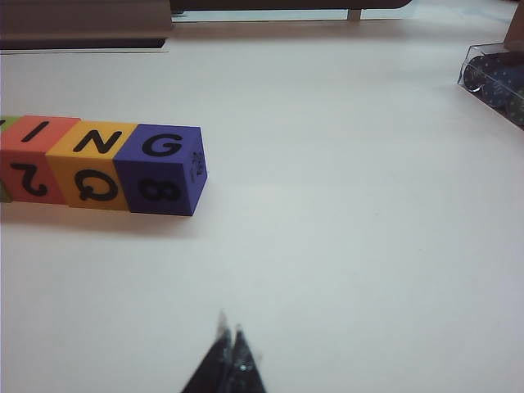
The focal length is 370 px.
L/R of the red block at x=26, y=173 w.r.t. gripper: left
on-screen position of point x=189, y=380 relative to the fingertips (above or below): below
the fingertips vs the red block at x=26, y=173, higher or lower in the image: lower
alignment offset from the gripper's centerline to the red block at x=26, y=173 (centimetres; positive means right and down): [-18, 5]
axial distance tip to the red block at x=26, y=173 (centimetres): 19
